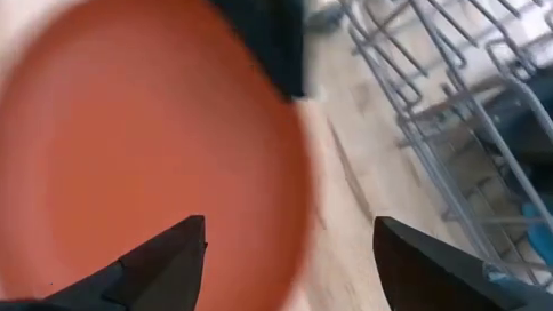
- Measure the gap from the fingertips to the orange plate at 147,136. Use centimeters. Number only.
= 16.3
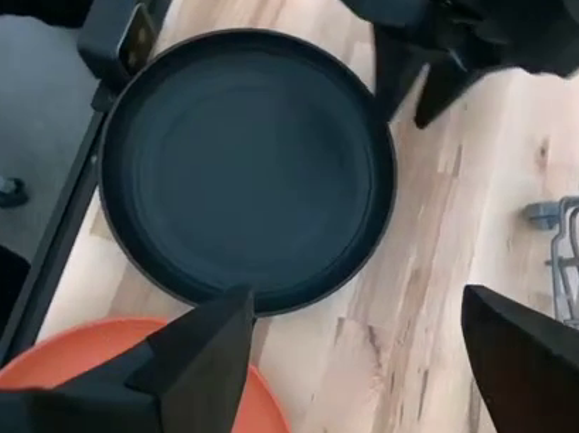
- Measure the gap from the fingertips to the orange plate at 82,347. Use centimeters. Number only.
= 23.6
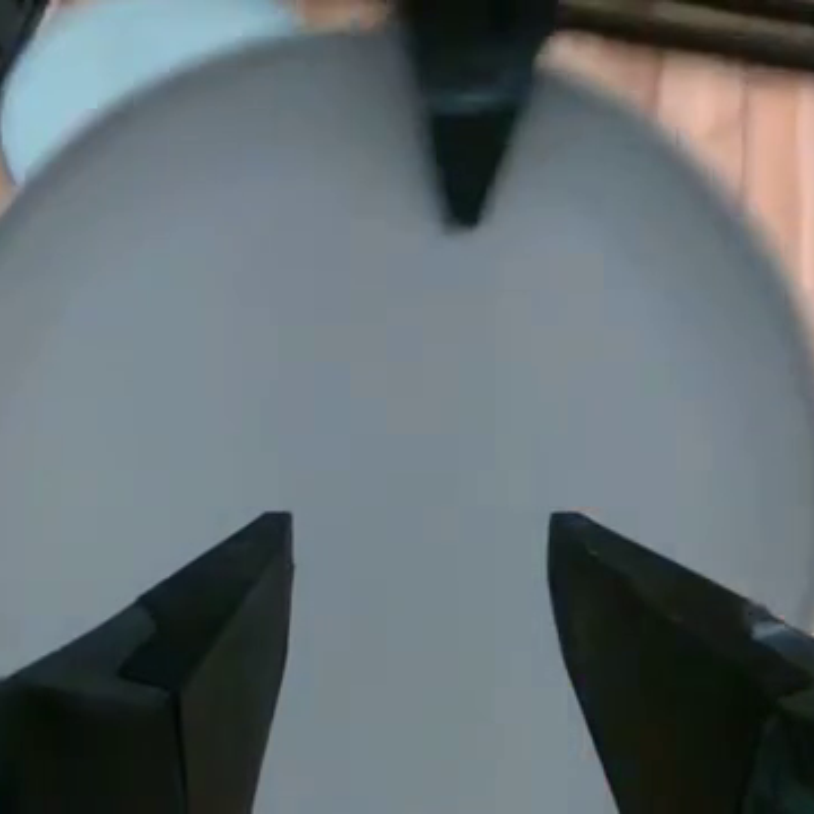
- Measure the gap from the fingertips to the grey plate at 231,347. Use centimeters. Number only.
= 13.1
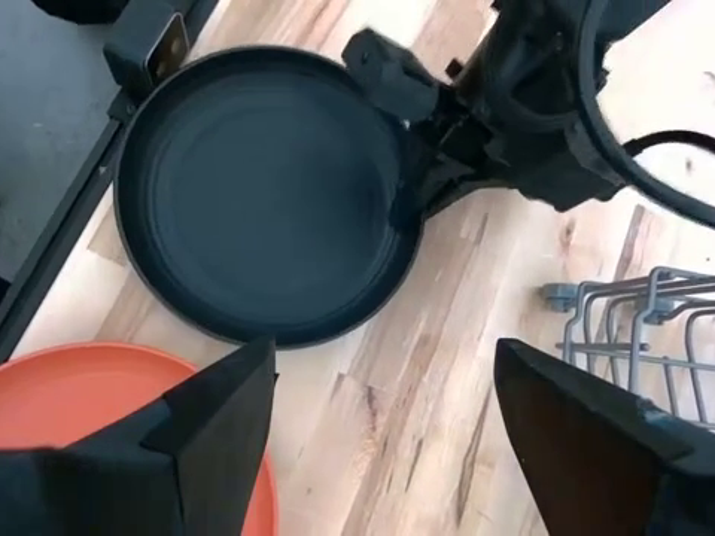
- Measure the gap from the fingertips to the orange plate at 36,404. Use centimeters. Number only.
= 25.4
